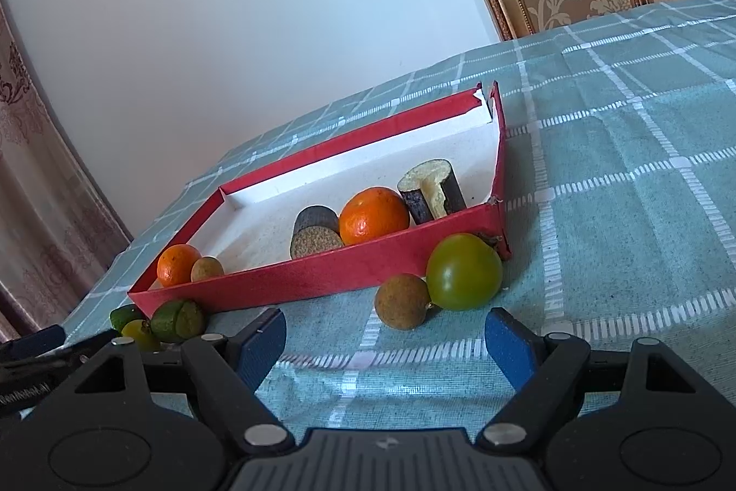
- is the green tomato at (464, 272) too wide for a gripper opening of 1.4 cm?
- Yes
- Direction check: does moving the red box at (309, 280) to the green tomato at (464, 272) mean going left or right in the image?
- Right
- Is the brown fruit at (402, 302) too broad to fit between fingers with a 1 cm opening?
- Yes
